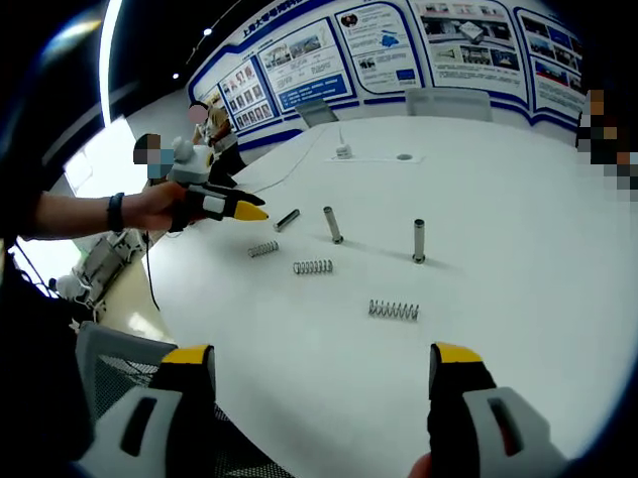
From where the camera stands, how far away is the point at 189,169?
264 mm

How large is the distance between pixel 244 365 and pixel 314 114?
2.156 metres

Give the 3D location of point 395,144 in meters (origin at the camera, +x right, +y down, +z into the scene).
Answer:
(0.225, -0.284, 0.560)

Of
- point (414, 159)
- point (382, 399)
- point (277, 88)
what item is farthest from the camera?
point (277, 88)

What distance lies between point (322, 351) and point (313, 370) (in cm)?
2.2

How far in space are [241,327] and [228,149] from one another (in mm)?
2379

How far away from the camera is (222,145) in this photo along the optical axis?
2.042 meters

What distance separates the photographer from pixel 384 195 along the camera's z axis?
369 millimetres

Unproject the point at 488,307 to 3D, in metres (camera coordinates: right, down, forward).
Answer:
(0.176, 0.069, 0.160)

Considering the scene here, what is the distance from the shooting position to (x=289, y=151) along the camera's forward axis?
0.824m

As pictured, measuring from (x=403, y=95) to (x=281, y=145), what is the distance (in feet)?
5.013

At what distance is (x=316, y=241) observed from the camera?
0.325 meters

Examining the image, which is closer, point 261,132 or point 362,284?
point 362,284

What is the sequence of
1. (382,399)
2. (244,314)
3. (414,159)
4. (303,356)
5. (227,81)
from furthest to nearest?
(227,81) > (414,159) > (244,314) > (303,356) > (382,399)

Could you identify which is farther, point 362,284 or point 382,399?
point 362,284

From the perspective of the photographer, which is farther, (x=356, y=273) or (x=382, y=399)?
(x=356, y=273)

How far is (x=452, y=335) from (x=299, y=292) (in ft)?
0.605

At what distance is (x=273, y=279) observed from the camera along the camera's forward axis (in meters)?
0.292

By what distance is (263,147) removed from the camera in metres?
3.253

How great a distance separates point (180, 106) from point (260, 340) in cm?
509.5

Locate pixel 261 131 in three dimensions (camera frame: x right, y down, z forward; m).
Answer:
(-0.917, -1.731, 3.015)

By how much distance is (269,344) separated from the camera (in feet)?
0.701

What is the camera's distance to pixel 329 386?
0.526 ft
